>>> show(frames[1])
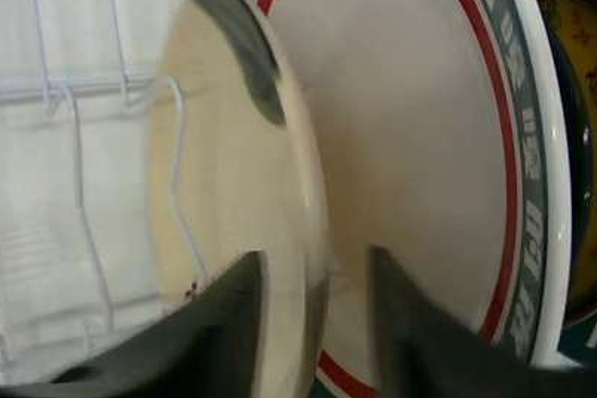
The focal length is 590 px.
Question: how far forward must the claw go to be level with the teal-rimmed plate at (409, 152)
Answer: 1.1 in from the fingertips.

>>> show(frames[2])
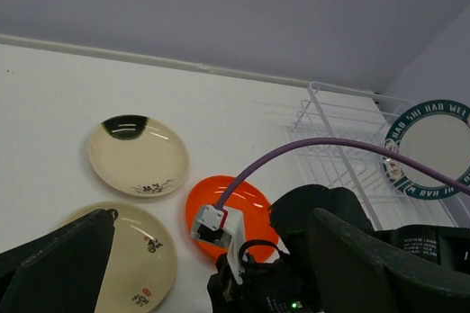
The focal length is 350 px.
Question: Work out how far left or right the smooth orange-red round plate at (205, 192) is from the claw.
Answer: Roughly 0.8 in to the left.

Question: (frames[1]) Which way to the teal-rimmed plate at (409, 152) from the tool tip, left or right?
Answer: Right, judging by the image.

